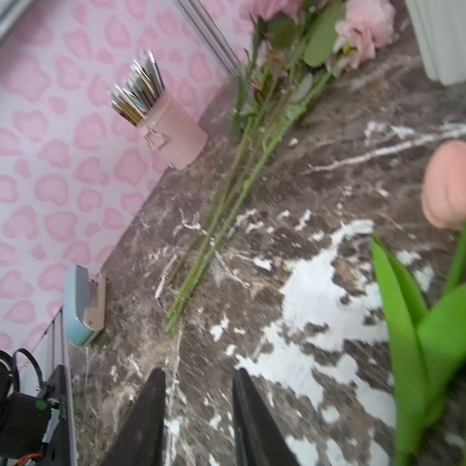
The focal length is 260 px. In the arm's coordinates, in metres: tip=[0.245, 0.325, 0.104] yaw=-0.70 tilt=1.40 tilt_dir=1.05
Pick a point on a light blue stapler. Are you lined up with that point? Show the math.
Light blue stapler: pixel (83, 314)
Going straight down, the gripper lands at: (325, 441)
Gap right in the picture ≈ -0.302 m
Gap up in the picture ≈ 0.189 m
Picture right, in the arm's axes = (cos(yaw), sin(yaw)) = (cos(-0.70), sin(-0.70)) = (0.765, -0.644)
Picture up, in the arm's axes = (-sin(yaw), cos(yaw)) = (0.644, 0.765)
Move = gap right × picture right + gap up × picture up = -0.302 × (0.765, -0.644) + 0.189 × (0.644, 0.765) = (-0.109, 0.339) m
New position = tip + move = (0.245, 0.325) + (-0.109, 0.339) = (0.136, 0.664) m
Length of the move = √((-0.109)² + 0.339²) = 0.356 m
Lined up (within 0.02 m)? 0.356 ≥ 0.02, so no
